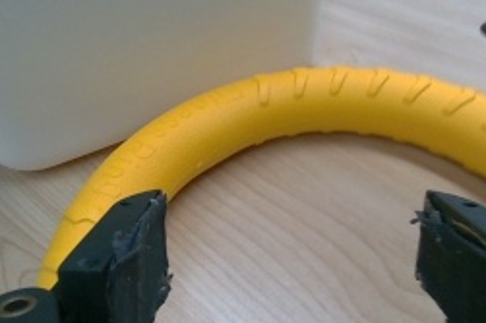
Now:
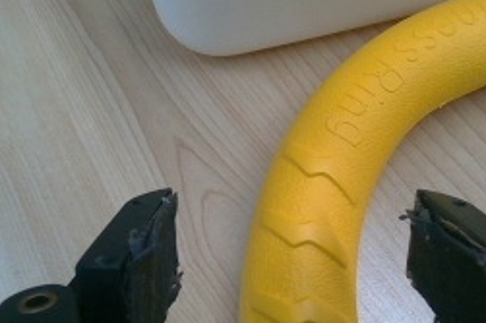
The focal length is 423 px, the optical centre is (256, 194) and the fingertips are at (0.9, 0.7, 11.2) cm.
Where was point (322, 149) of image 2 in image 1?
[88, 204]
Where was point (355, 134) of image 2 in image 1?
[115, 190]
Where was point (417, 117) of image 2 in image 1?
[177, 175]
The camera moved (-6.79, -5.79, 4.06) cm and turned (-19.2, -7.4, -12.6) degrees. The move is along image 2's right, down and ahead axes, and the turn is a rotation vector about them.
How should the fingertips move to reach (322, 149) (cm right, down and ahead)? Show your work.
In image 1: (88, 204)
Lens distortion: small
Without the rotation = (88, 204) rotated by (19.2, 7.4, 12.6) degrees = (158, 29)
Disparity in x = 158 - 322 = -164 px
Pixels from centre = 158 - 256 = -98 px
Depth = (focal length * move right - pixels from centre * move ahead) / disparity = (423 * (-6.79) - (-98) * 4.06) / (-164) = (-2872.17 - (-397.88)) / (-164) = -2474.29 / (-164) = 15.1 cm
Right of the camera = (x - centre x) * depth / focal length = (322 - 256) * 15.1 / 423 = 2.4 cm
Down from the camera = (y - centre y) * depth / focal length = (149 - 194) * 15.1 / 423 = -1.6 cm
From the fingertips = (right, down, depth) - fingertips = (2.4, -1.6, 15.1) - (0.9, 0.7, 11.2) = (1.5, -2.3, 3.9) cm
Between the fingers? no
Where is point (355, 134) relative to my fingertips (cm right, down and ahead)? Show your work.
In image 1: (115, 190)
Lens distortion: small
Without the rotation = (115, 190) rotated by (19.2, 7.4, 12.6) degrees = (186, 19)
Disparity in x = 186 - 355 = -169 px
Pixels from centre = 186 - 256 = -70 px
Depth = (focal length * move right - pixels from centre * move ahead) / disparity = (423 * (-6.79) - (-70) * 4.06) / (-169) = (-2872.17 - (-284.2)) / (-169) = -2587.97 / (-169) = 15.3 cm
Right of the camera = (x - centre x) * depth / focal length = (355 - 256) * 15.3 / 423 = 3.6 cm
Down from the camera = (y - centre y) * depth / focal length = (134 - 194) * 15.3 / 423 = -2.2 cm
From the fingertips = (right, down, depth) - fingertips = (3.6, -2.2, 15.3) - (0.9, 0.7, 11.2) = (2.7, -2.9, 4.1) cm
Between the fingers? no
